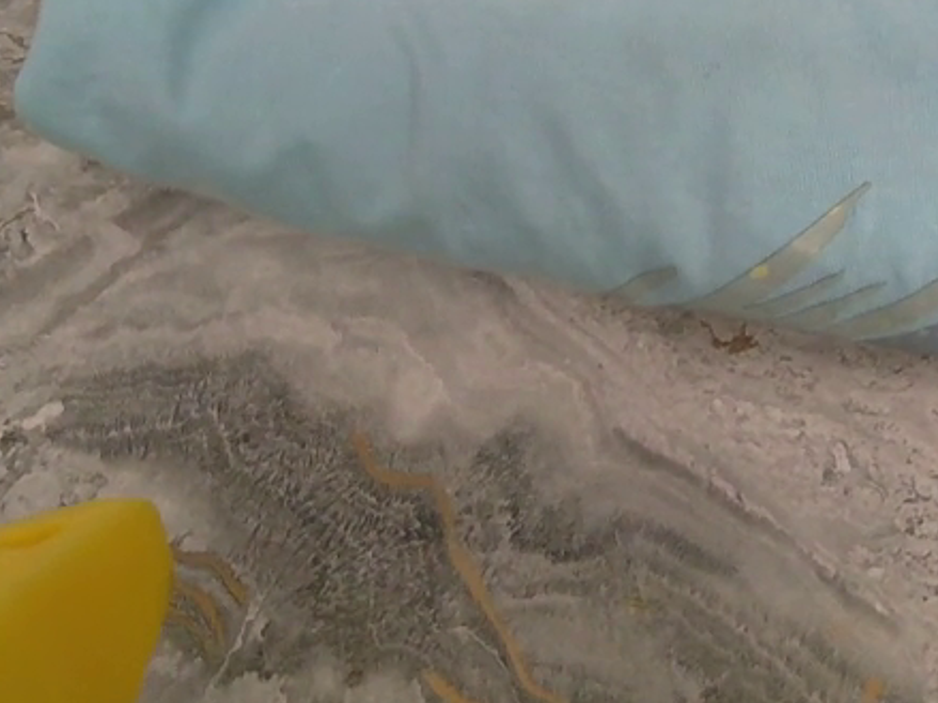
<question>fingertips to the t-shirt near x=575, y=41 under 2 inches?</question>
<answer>no</answer>
